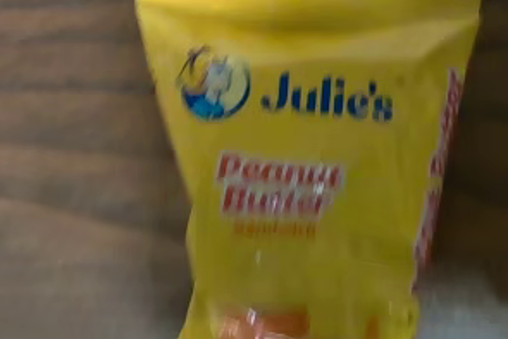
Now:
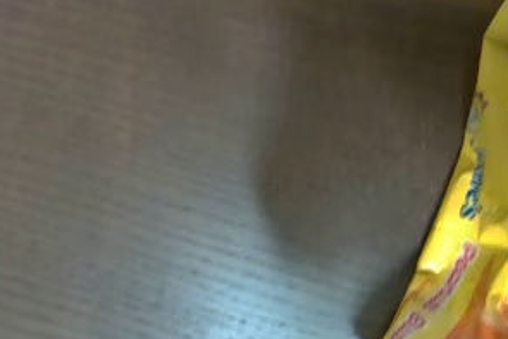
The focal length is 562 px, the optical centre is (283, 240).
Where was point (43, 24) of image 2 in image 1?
out of view
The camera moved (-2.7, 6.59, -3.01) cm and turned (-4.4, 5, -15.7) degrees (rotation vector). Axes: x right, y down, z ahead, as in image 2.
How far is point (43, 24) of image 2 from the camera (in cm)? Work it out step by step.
Match in image 1: out of view, so can't triangulate
Depth by eye ≈ 17.5 cm
